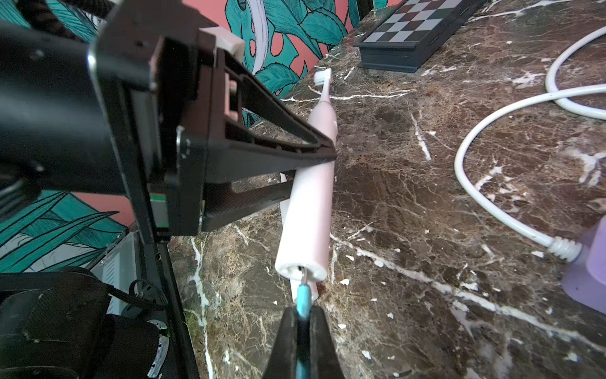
<question>What's the range from the camera to the teal charging plug near (303, 297)?</question>
<answer>9.0 centimetres</answer>
<question>how far apart the spot at (488, 27) and the teal charging plug near (303, 297)</question>
<answer>46.0 centimetres</answer>
<question>How far off is the spot at (243, 226) from whoever took this picture?</question>
<answer>30.7 centimetres</answer>
<question>Can you tell how much farther the camera is from the spot at (540, 300) than from the spot at (100, 128)?</question>
<answer>7.1 centimetres</answer>
<question>Say which is nearer to the lens: the spot at (502, 167) or the spot at (228, 119).</question>
<answer>the spot at (228, 119)</answer>
<question>Estimate the true distance between the spot at (282, 155) and the spot at (100, 128).</question>
<answer>6.6 centimetres</answer>
<question>Which is the more distant of the spot at (282, 155) and the spot at (488, 27)?</question>
<answer>the spot at (488, 27)</answer>
<question>Compute the norm of the vector from the spot at (502, 167) to the spot at (228, 119).</question>
<answer>24.9 centimetres</answer>
